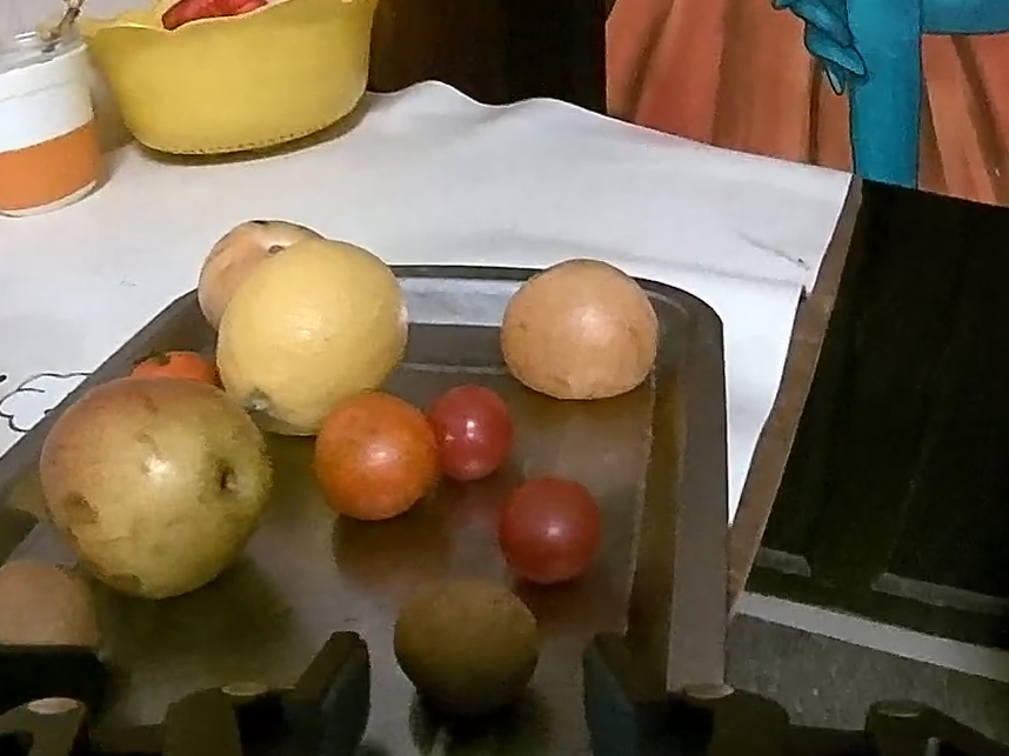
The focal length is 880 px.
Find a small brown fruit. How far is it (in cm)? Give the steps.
Pixel: (469, 644)
Opposite edges: (431, 585), (510, 707)
Apparent size = sqrt((510 - 431)^2 + (707 - 585)^2) = 145 px
Actual size ≈ 2.8 cm
Distance from the camera = focal length * actual size / apparent size = 880 * 2.8 / 145 = 17.0 cm
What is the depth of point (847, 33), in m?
0.670
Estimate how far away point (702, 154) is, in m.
0.499
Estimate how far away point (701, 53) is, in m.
0.741
